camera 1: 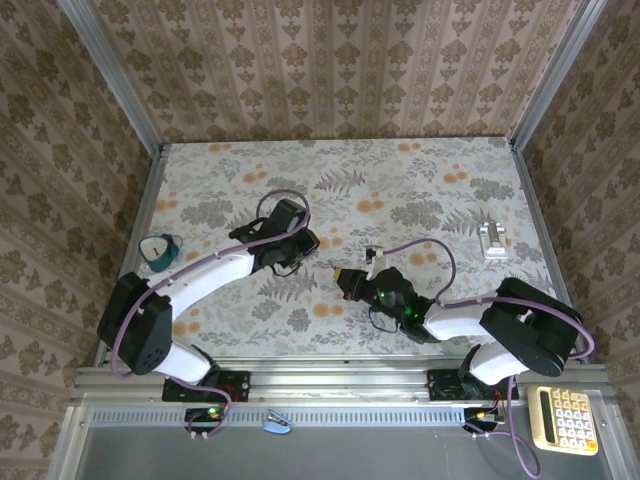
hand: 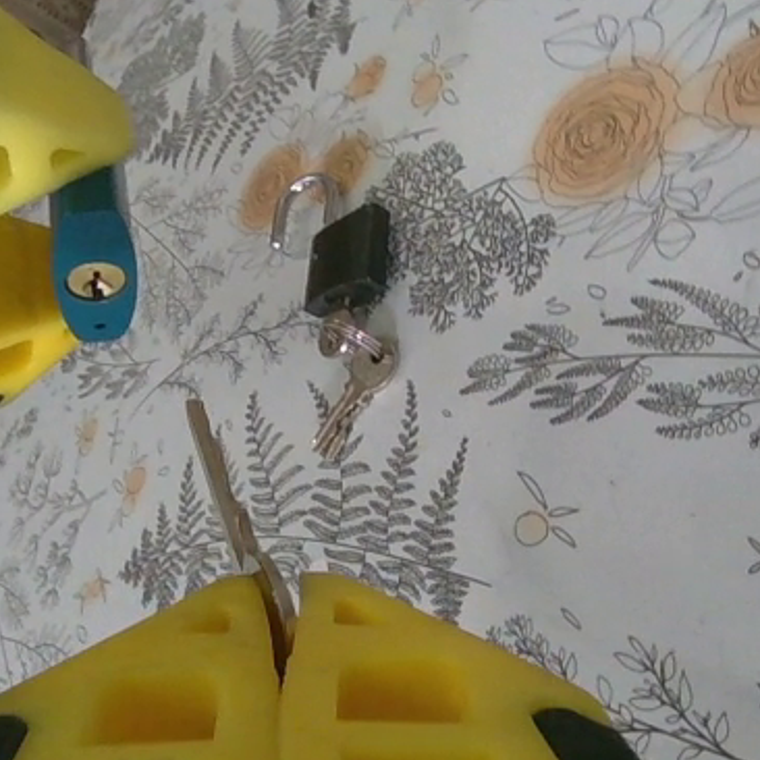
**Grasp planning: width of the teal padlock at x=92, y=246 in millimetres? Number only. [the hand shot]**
14

